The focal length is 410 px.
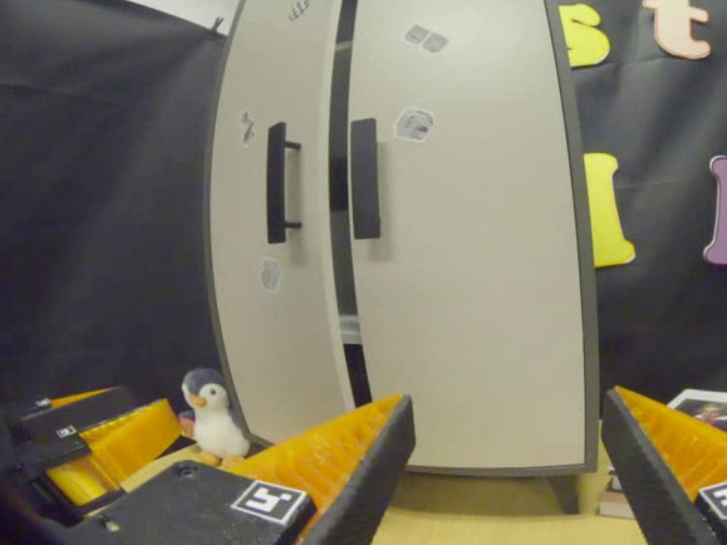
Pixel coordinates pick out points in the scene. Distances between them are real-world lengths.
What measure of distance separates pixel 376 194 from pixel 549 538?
544 millimetres

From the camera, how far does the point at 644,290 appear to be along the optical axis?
2.543ft

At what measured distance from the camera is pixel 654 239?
2.441 ft

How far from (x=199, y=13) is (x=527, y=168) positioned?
161.8 cm

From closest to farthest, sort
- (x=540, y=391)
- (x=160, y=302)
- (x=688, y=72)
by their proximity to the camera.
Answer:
(x=540, y=391)
(x=688, y=72)
(x=160, y=302)

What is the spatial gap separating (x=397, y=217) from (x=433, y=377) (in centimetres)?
20.6

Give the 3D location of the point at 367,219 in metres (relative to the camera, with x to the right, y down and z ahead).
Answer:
(0.003, -0.066, 0.440)

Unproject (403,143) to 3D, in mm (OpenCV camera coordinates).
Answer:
(39, -162, 427)

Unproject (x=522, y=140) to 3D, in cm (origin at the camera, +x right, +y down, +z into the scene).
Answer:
(16.0, -15.8, 37.3)

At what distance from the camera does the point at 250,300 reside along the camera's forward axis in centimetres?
52.5

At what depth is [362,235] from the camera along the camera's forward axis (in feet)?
1.460

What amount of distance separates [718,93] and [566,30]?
45.5 cm

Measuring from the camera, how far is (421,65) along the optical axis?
16.35 inches

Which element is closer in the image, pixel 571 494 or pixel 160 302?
pixel 571 494

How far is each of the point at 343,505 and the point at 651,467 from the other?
0.082m

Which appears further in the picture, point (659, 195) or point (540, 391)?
point (659, 195)

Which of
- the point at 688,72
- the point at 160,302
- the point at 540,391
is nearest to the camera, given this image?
the point at 540,391

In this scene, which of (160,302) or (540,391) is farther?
(160,302)

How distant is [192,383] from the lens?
2.060 feet

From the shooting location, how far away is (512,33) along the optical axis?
366mm

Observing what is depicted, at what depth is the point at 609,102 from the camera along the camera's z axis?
75.6 centimetres

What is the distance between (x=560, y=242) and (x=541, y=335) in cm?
11.3

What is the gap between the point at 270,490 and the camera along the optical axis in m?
0.086
